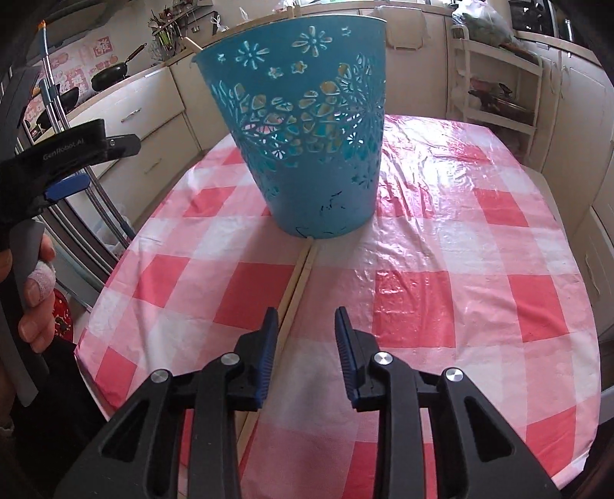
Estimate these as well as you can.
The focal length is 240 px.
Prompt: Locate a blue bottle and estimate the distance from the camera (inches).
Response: Not in frame

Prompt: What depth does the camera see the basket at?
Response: 4.5in

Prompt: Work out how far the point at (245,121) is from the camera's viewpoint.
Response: 4.6in

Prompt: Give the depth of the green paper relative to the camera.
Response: Not visible

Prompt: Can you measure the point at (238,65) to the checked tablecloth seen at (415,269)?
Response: 6.6in

